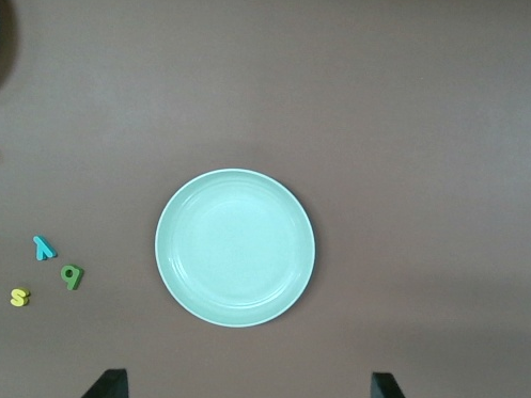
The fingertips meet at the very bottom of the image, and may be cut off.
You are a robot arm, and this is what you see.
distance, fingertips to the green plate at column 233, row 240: 37.2 cm.
